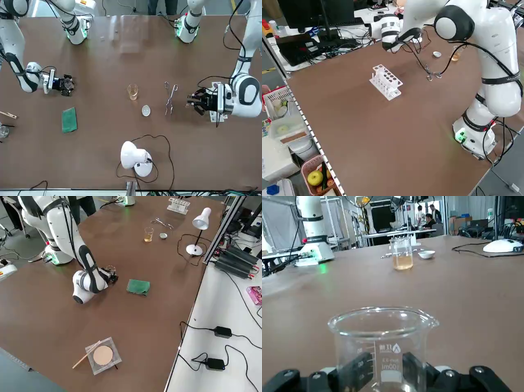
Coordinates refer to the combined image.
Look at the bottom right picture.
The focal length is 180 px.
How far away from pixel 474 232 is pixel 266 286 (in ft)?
4.33

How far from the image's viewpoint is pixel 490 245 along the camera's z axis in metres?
0.69

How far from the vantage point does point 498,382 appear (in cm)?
8.8

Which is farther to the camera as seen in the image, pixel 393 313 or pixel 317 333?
pixel 317 333

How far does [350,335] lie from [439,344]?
140 millimetres

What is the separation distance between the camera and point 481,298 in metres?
0.31

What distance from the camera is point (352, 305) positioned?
1.194 ft

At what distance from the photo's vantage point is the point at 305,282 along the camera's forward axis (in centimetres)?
64.2

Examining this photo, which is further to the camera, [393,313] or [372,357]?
[393,313]

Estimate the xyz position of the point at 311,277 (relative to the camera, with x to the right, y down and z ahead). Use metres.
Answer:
(-0.320, -0.067, 0.707)

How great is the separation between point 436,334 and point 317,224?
1012 mm

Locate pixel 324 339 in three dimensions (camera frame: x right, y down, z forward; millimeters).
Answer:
(-98, 66, 261)

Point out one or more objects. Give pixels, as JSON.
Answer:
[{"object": "glass beaker", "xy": [383, 337]}]

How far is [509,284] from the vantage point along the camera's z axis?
0.35m

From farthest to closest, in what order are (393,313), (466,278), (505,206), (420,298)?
(505,206), (466,278), (420,298), (393,313)

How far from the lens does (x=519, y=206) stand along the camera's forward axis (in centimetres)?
116.0

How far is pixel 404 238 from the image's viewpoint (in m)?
0.60

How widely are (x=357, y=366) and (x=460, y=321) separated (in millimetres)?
187
